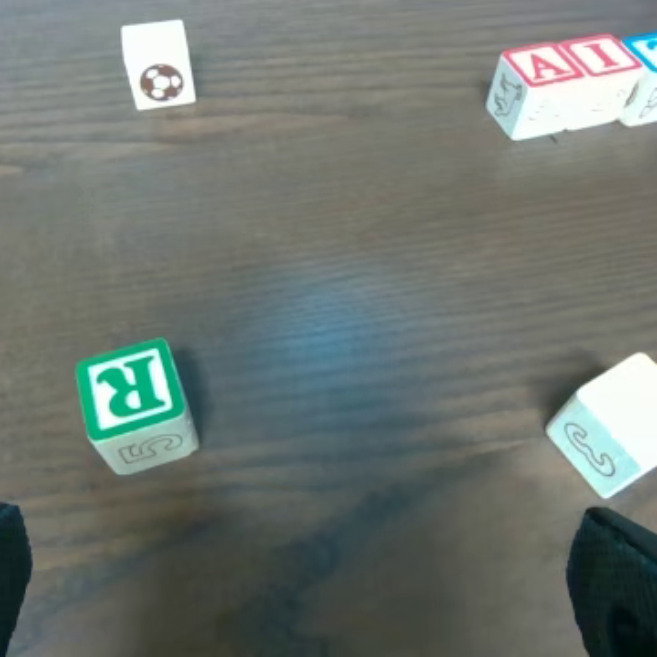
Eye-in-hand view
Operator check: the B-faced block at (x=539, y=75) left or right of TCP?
Going by the photo, right.
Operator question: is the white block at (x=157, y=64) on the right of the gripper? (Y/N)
N
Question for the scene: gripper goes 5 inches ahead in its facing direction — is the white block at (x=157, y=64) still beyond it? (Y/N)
Y
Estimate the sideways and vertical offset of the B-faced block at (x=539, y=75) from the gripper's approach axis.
It's 11.2 centimetres to the right and 5.8 centimetres up in the gripper's frame.
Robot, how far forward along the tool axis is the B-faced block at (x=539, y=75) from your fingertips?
Approximately 22.3 centimetres.
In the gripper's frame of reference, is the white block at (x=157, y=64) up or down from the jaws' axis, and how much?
In the gripper's own frame, the vertical correction needed to align with the white block at (x=157, y=64) is 6.1 centimetres up.
